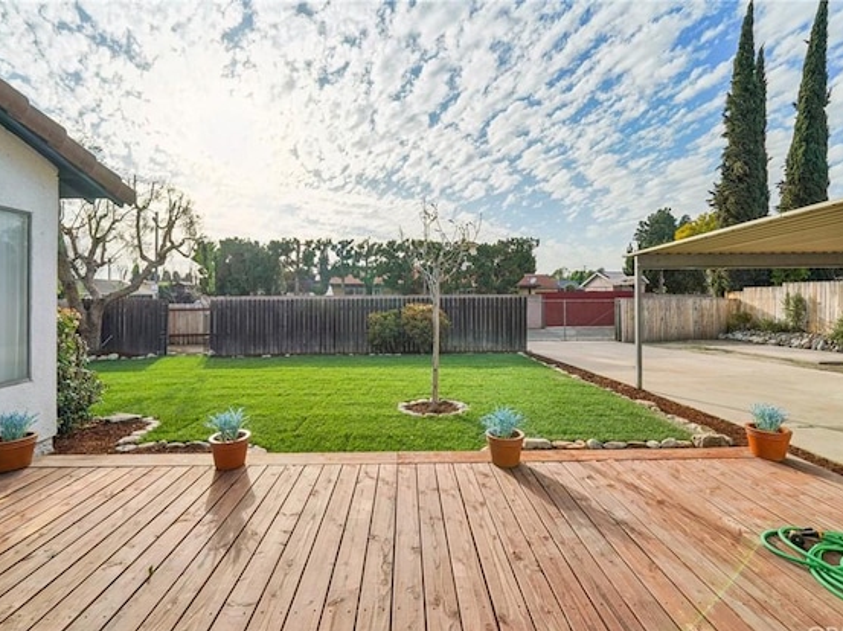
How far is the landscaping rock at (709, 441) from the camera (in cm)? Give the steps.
Edges: (693, 441), (730, 440)
Actual size ≈ 34.7 cm
Size in the image = √((730 − 693)² + (441 − 440)²) = 37 px
Focal length ≈ 440 px
Depth = focal length × actual size / size in the image = 440 × 34.7 / 37 = 412.6 cm
